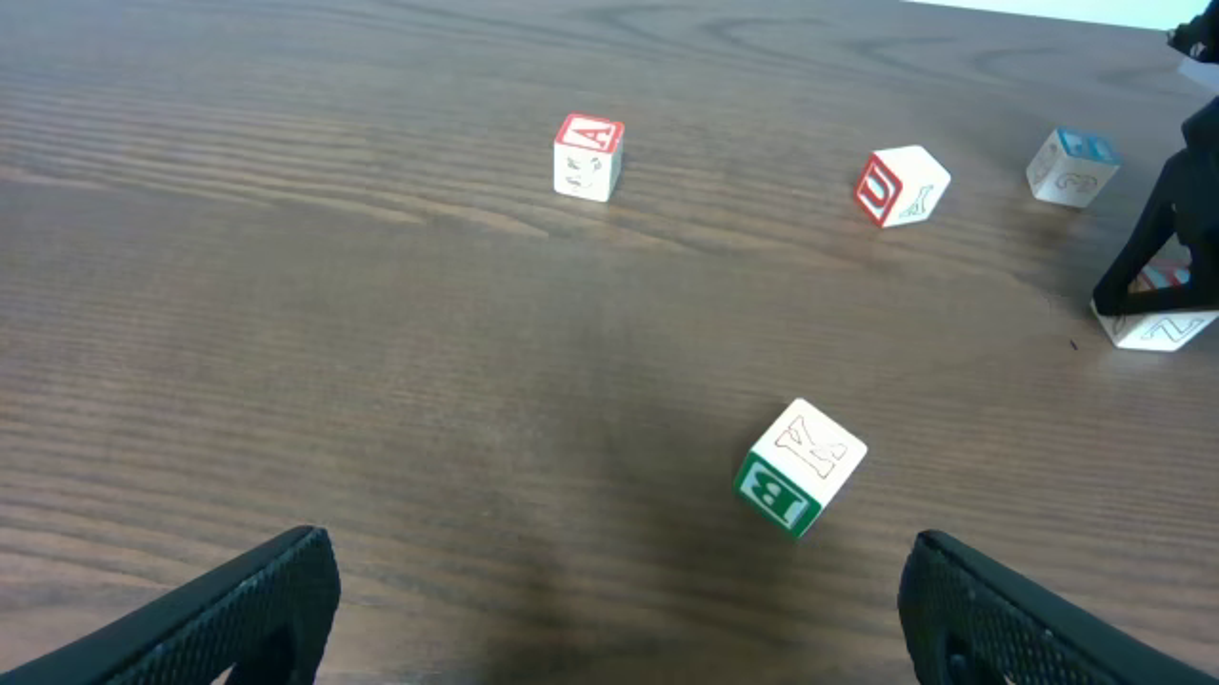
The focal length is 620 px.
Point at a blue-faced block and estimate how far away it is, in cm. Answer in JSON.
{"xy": [1071, 164], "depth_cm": 34.1}
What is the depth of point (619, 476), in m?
0.229
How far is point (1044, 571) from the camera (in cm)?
21.9
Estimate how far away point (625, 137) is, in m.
0.366
